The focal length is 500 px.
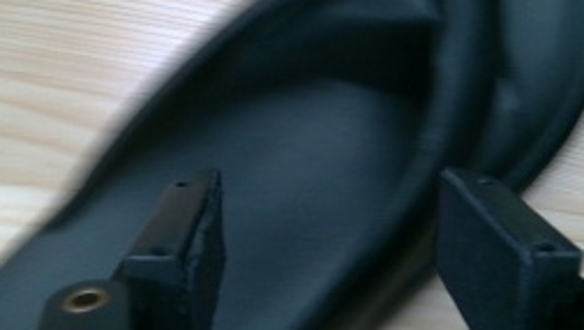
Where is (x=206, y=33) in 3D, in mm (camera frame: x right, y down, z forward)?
(-35, -54, 208)

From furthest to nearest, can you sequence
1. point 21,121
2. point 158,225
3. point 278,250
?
point 21,121
point 278,250
point 158,225

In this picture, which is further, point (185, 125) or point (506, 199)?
point (185, 125)

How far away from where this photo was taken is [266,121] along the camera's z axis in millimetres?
193

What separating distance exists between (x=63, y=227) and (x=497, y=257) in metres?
0.156

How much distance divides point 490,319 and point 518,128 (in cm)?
11.9

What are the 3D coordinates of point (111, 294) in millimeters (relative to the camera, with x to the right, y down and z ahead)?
(-24, 17, 67)

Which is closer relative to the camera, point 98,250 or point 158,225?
point 158,225

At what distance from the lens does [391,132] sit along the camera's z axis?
0.189 m

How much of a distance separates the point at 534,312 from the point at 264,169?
126mm

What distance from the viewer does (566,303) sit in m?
0.070

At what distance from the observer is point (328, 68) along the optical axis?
0.194 meters

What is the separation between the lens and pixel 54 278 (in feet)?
0.572

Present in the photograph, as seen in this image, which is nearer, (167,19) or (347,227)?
(347,227)

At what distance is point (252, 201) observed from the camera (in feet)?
0.599

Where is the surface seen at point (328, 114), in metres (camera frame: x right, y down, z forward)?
(0.014, -0.019, 0.192)

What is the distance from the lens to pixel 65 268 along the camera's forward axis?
17.6cm

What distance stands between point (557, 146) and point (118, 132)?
16.6 centimetres

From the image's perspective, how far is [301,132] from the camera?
191 mm

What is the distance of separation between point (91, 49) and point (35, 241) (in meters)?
0.080

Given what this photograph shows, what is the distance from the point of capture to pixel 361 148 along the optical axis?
187 millimetres

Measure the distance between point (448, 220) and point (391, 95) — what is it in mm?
104

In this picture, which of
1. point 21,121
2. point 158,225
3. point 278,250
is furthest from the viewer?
point 21,121
